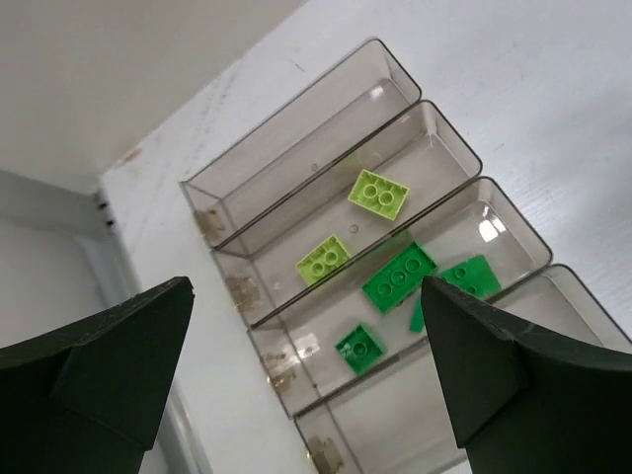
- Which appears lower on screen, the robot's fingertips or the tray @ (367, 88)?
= the robot's fingertips
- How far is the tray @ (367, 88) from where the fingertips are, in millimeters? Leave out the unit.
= 302
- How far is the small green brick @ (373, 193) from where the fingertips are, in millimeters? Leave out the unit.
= 222
